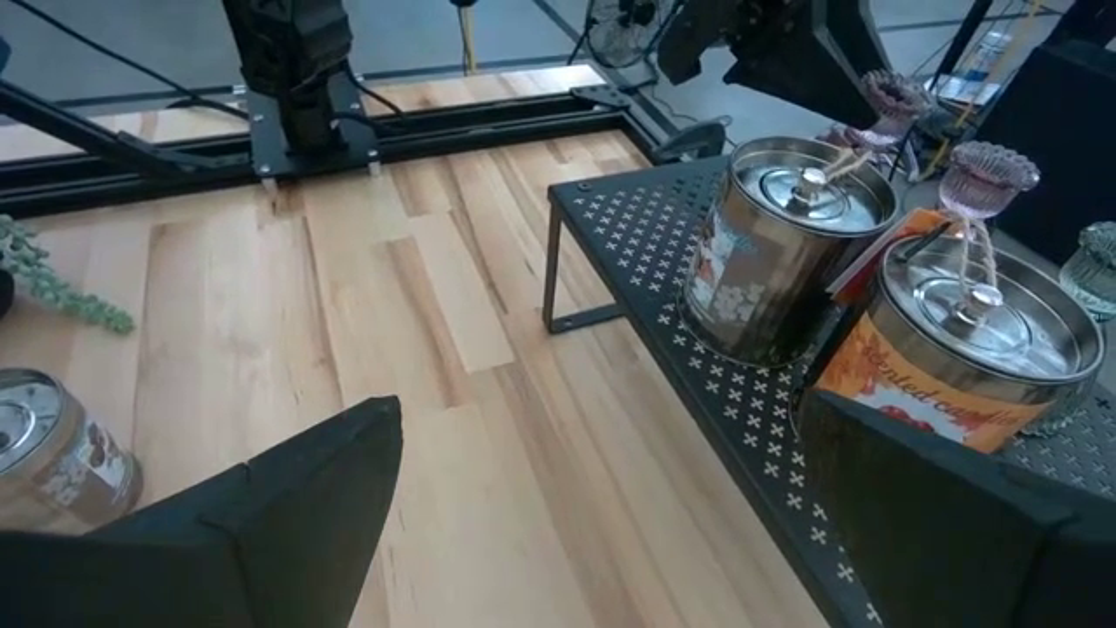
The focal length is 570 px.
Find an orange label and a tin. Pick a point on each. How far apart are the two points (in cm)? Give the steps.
Orange label: pixel (869, 375), depth ≈ 21.8 cm
Tin: pixel (792, 220), depth ≈ 23.2 cm
Offset in the image plane ≈ 6.7 cm
Depth offset = 23.2 − 21.8 = 1.4 cm
Total distance = √(offset in the image plane² + depth offset²) = √(6.7² + 1.4²) = 6.8 cm
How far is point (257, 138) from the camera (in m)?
0.60
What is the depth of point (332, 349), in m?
0.45
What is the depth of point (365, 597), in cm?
32.9
